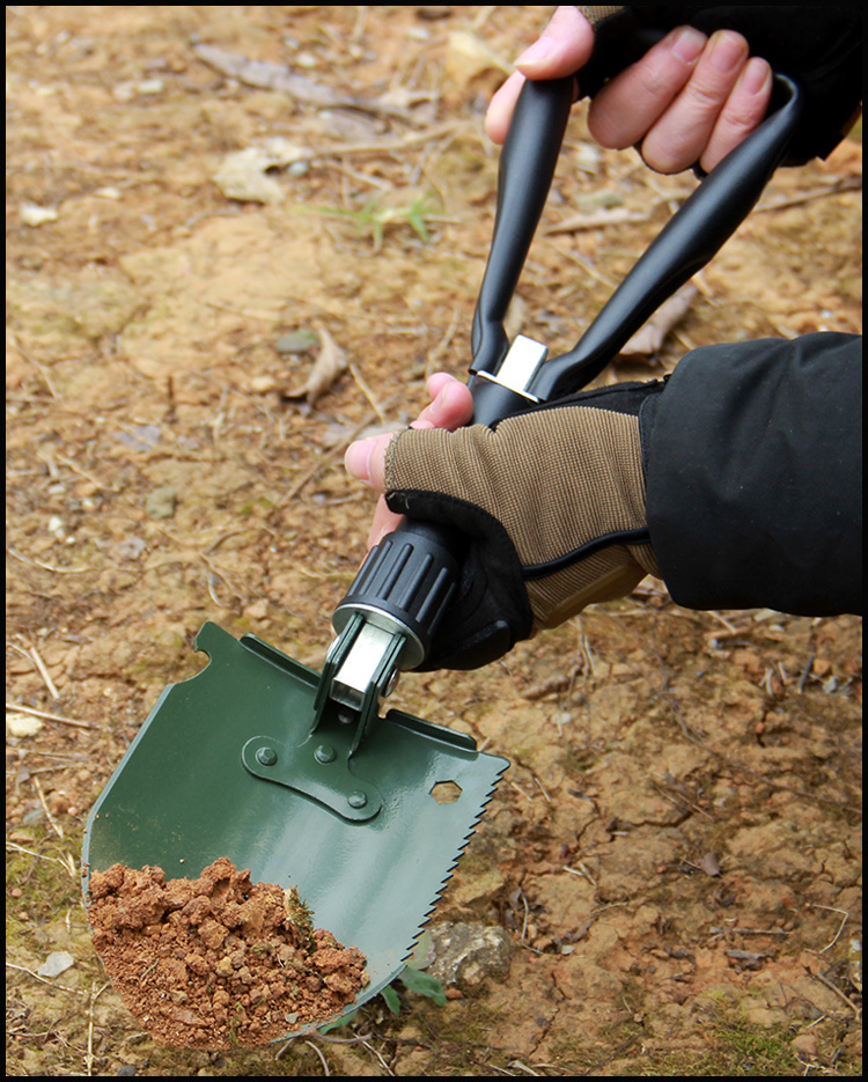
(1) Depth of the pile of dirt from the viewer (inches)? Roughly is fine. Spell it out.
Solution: twenty-two inches
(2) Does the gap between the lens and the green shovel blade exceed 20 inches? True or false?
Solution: true
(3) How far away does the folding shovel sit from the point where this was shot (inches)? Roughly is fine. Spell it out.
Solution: twenty-four inches
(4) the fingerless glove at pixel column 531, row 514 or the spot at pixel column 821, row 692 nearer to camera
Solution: the fingerless glove at pixel column 531, row 514
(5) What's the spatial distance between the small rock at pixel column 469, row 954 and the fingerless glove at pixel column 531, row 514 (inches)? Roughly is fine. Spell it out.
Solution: seven inches
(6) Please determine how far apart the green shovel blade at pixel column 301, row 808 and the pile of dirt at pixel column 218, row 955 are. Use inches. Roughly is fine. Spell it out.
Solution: three inches
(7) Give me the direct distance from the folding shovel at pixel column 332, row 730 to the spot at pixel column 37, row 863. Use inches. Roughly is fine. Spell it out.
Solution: five inches
